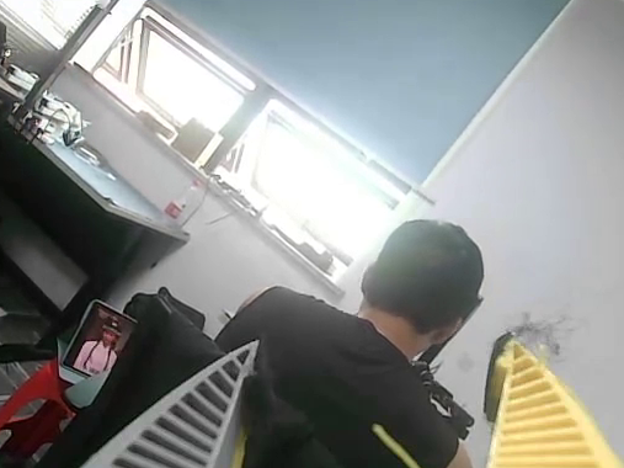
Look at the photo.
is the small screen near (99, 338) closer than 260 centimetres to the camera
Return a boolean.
true
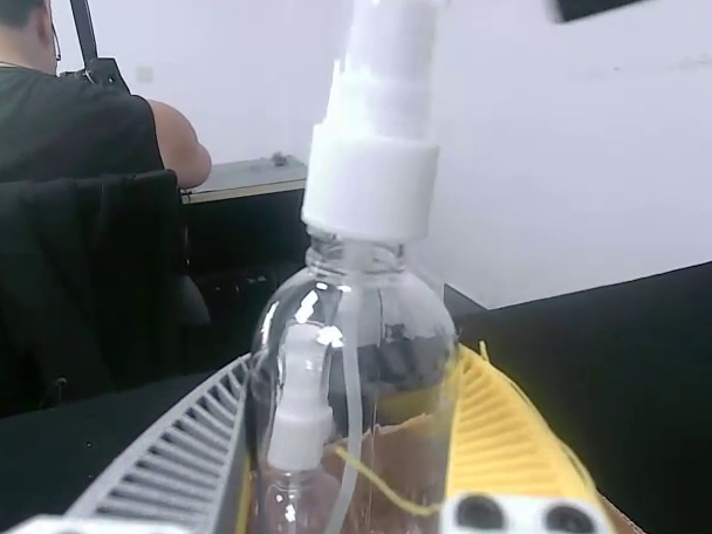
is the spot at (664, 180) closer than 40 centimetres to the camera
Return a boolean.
false
